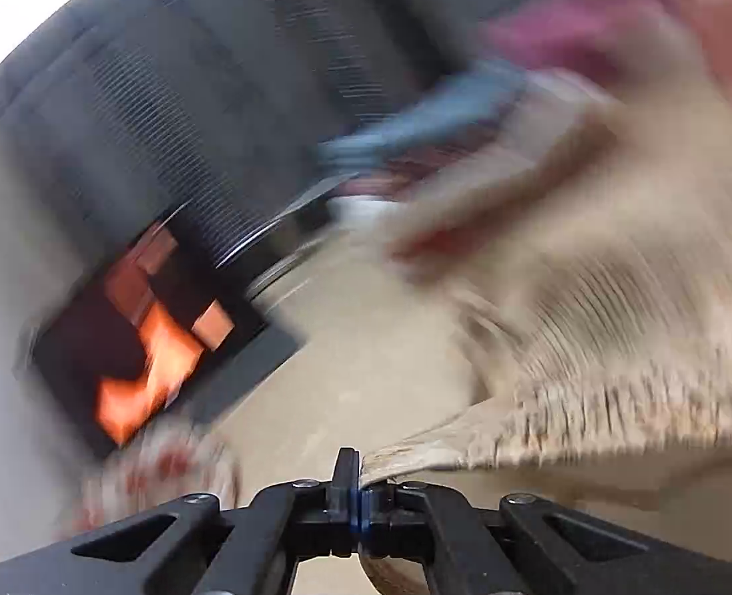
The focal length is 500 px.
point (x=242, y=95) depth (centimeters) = 67.5
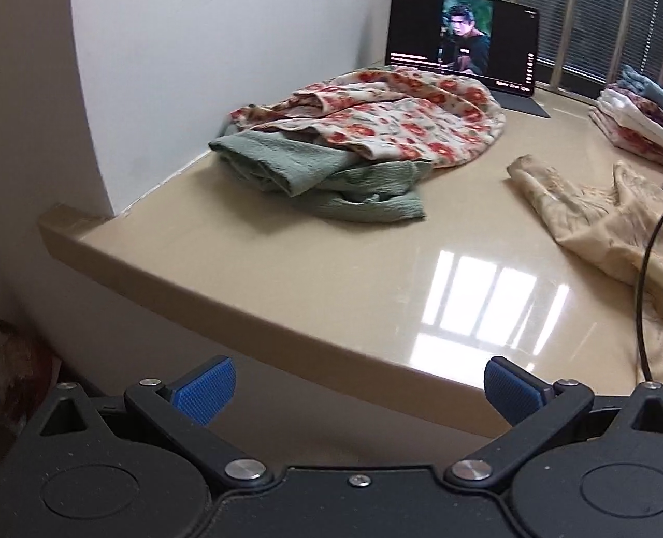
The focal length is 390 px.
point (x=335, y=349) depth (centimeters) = 19.1
